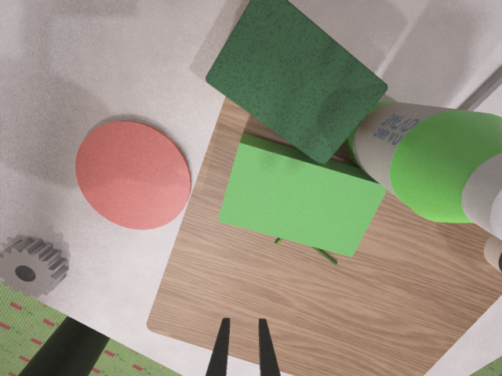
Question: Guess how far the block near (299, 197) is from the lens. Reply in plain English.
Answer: Around 17.3 centimetres.

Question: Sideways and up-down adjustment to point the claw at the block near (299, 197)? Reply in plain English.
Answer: Correction is 3.5 centimetres to the right and 2.4 centimetres up.

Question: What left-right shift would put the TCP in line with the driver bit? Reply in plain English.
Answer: Looks like 15.6 centimetres to the right.

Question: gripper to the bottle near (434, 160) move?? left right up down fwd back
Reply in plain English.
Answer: 7.6 centimetres to the right, 6.3 centimetres up and 1.9 centimetres forward to get there.

